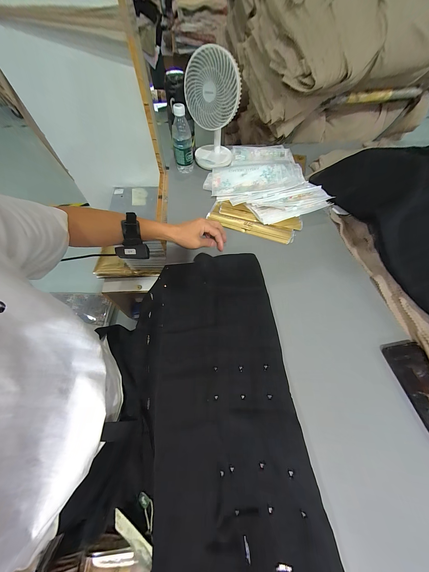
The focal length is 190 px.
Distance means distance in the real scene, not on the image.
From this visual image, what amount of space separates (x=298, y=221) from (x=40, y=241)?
1.899ft

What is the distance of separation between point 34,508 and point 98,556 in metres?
0.65

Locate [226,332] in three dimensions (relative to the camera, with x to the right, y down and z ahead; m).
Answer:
(0.025, 0.096, 0.387)

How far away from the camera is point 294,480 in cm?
27.7

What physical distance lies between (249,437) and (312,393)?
0.15 metres

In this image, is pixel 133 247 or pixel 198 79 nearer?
pixel 133 247

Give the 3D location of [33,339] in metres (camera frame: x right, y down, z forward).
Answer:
(-0.236, 0.070, 0.242)

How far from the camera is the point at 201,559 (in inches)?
9.57

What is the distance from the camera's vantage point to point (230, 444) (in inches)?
11.88

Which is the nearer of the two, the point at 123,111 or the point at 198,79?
the point at 198,79

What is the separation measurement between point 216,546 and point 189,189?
2.569 feet

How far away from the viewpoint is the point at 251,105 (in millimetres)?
811

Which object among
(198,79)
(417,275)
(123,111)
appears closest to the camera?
(417,275)

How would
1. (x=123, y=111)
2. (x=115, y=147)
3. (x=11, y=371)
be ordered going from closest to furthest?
1. (x=11, y=371)
2. (x=123, y=111)
3. (x=115, y=147)

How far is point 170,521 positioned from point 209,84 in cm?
88.3

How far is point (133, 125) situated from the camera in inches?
23.00

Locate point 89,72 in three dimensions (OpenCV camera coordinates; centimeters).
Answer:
(-36.3, -61.8, 53.8)

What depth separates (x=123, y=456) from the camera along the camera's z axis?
334 mm

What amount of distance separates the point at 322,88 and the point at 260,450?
86.8 centimetres

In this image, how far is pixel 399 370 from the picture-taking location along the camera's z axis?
0.36 metres

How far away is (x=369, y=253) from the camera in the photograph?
48.2 centimetres

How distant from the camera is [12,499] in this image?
0.22 meters

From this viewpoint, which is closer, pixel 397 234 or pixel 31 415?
pixel 31 415
